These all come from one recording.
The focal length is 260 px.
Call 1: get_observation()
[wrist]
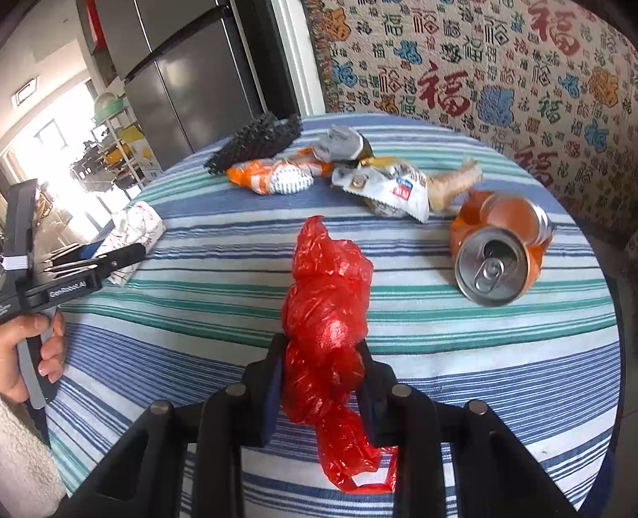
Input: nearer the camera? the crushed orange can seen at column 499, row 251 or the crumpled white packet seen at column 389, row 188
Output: The crushed orange can
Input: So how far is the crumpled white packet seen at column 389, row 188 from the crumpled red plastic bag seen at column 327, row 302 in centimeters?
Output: 11.7cm
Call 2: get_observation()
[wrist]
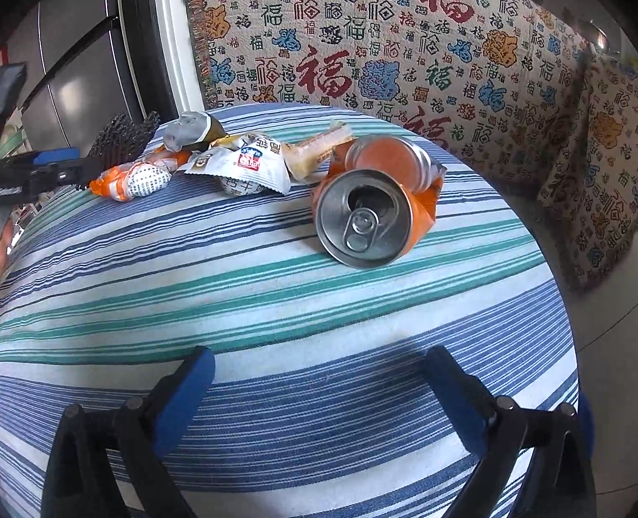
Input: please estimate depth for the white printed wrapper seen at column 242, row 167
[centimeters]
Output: 15.6cm
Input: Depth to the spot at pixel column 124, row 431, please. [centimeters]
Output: 4.6cm
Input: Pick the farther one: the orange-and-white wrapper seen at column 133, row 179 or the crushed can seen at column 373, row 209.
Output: The orange-and-white wrapper
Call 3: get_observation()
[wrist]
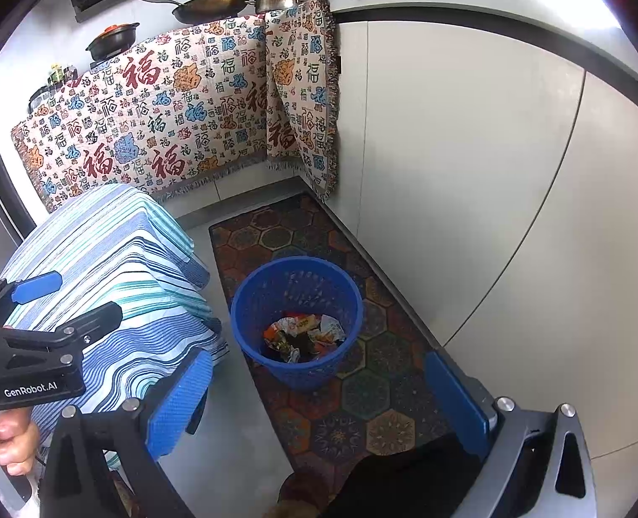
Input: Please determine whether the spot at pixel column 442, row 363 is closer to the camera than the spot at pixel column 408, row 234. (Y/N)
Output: Y
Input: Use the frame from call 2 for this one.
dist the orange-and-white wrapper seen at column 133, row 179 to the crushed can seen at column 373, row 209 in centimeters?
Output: 20.5cm
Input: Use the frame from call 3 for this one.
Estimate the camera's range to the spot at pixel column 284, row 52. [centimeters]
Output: 59.0cm
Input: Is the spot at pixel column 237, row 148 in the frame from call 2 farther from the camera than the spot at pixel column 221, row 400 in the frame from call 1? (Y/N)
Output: Y
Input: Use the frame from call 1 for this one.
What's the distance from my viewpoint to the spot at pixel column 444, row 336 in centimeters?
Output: 14.2cm
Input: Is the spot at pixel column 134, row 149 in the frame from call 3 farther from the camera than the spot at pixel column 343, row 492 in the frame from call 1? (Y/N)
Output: Y
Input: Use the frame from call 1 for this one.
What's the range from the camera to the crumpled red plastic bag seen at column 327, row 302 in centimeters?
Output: 9.9cm
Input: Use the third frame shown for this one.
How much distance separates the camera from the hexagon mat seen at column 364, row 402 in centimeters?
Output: 57.7cm
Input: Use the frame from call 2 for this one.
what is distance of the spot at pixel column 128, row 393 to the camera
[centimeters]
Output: 9.3cm
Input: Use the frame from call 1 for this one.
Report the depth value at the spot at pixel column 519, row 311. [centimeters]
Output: 13.9cm
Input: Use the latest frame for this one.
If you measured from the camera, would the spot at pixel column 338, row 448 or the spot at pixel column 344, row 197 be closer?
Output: The spot at pixel column 338, row 448
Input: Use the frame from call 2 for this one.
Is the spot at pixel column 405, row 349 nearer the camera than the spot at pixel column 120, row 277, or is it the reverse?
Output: The spot at pixel column 405, row 349
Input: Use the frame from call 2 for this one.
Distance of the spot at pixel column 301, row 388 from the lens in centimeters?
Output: 10.3cm
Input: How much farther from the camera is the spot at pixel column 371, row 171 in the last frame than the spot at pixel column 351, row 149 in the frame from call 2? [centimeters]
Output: 44.3cm
